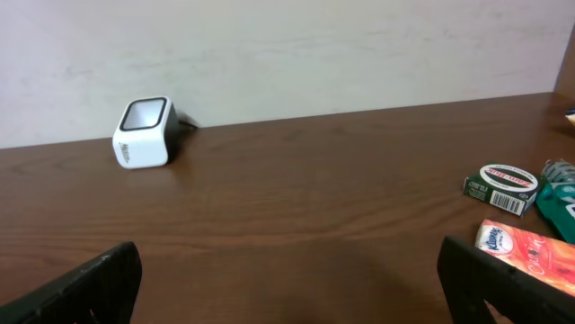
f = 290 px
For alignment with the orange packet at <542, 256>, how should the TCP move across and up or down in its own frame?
The gripper should go 22.2 centimeters to the right and 10.8 centimeters down.
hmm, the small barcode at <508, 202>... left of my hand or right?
Easy: right.
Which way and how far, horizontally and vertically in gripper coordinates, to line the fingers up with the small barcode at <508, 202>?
The alignment correction needed for the small barcode at <508, 202> in the gripper's own frame is 24.9 centimeters to the right and 10.6 centimeters down.
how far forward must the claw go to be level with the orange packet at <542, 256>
Approximately 12.3 centimeters.
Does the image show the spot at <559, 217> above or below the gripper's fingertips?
In the image, the spot at <559, 217> is above the gripper's fingertips.
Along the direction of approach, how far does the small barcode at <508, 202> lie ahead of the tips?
Still 20.5 centimeters.
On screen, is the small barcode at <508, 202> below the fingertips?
No.
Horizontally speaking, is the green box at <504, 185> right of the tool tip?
Yes.
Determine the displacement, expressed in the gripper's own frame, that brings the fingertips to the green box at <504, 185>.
In the end effector's own frame, reaching the green box at <504, 185> takes a move of 25.1 centimeters to the right, 9.3 centimeters down and 22.0 centimeters forward.
